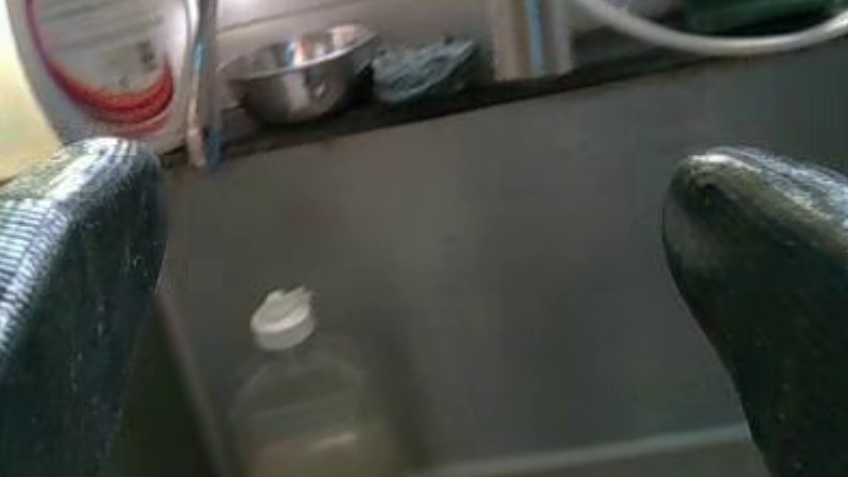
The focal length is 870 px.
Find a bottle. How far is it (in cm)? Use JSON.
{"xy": [316, 465], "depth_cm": 41.9}
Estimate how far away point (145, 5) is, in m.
0.436
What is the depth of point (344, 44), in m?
0.468
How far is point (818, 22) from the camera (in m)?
0.402
